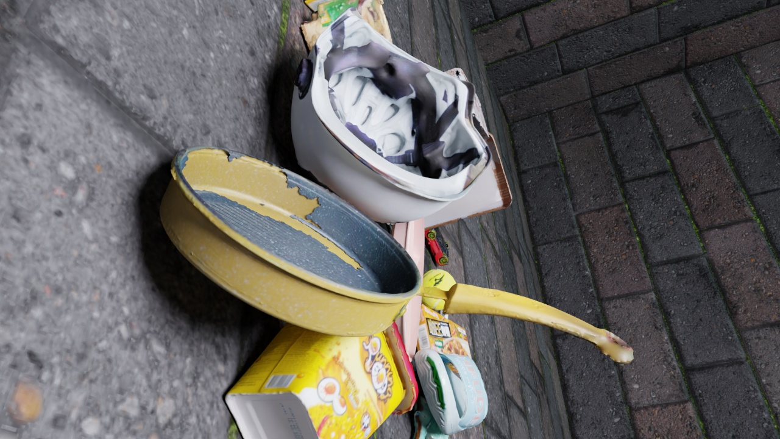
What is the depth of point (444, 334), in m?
0.868
